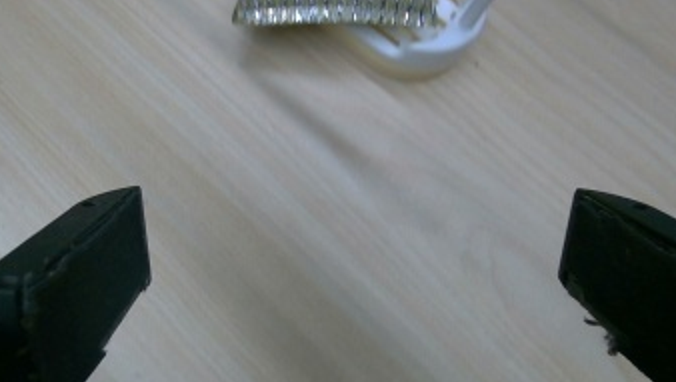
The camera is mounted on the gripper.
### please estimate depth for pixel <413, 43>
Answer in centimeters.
21.0 centimeters

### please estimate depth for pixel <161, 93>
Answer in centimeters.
20.2 centimeters

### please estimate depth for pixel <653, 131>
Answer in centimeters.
24.3 centimeters

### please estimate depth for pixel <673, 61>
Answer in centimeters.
25.8 centimeters

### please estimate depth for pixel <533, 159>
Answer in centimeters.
22.5 centimeters

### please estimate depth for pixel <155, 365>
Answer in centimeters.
17.1 centimeters

